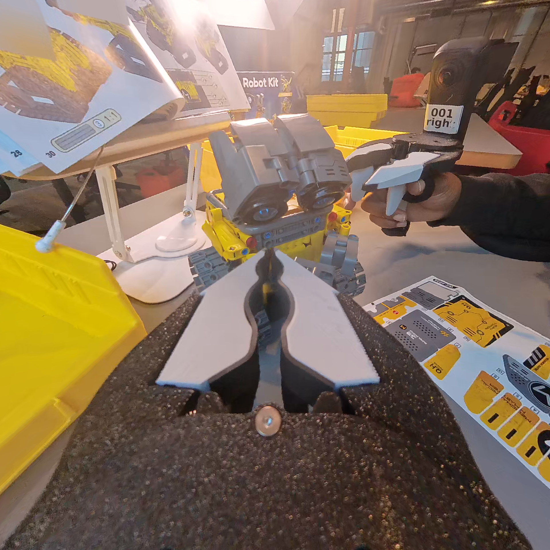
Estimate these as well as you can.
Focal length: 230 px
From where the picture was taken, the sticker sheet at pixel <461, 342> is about 21.9cm away.
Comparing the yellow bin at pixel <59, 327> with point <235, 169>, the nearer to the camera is point <235, 169>.
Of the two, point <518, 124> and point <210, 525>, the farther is point <518, 124>.
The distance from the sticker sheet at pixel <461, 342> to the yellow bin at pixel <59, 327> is 39.9cm.
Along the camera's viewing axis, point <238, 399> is 18.0cm out.
